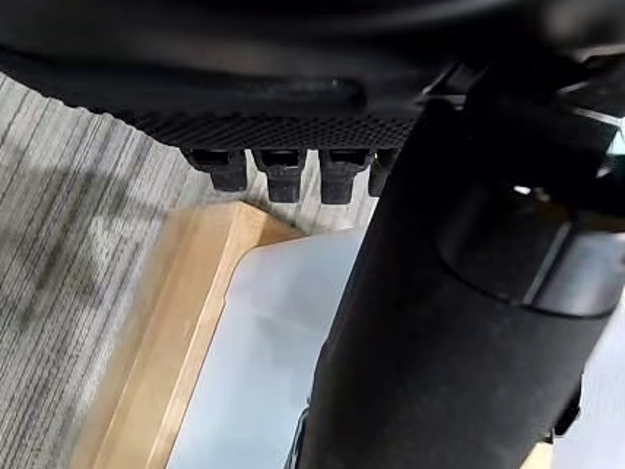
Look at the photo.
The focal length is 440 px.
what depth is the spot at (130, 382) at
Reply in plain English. The camera is 52.0 centimetres from the spot at (130, 382).
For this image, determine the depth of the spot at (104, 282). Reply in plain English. The depth is 51.8 centimetres.
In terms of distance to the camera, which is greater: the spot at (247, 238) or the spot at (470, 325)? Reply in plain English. The spot at (247, 238) sits farther back.
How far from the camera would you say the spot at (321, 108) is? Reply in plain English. Close to 6.5 centimetres.
